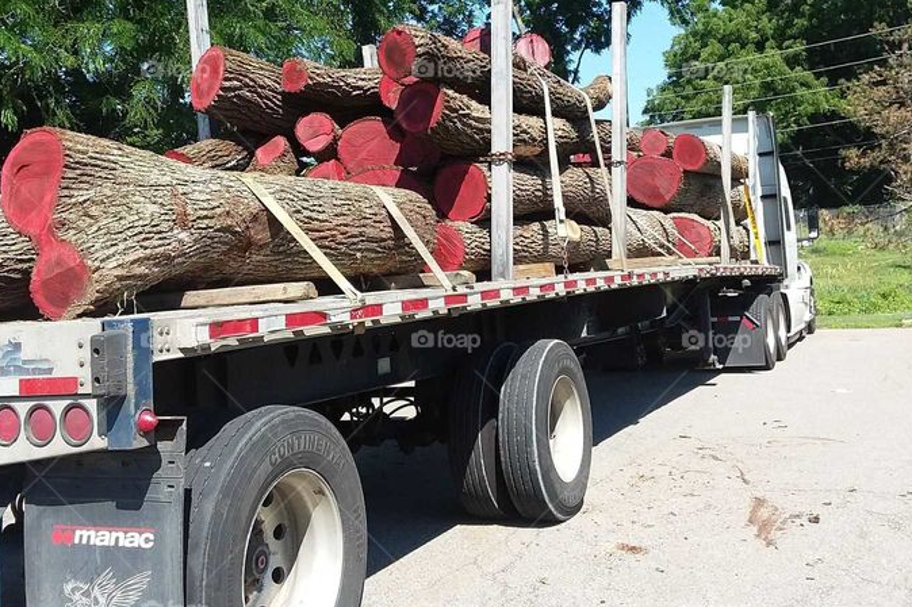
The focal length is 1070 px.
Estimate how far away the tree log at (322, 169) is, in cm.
664.1
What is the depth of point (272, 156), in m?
6.71
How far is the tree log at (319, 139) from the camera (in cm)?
675.0
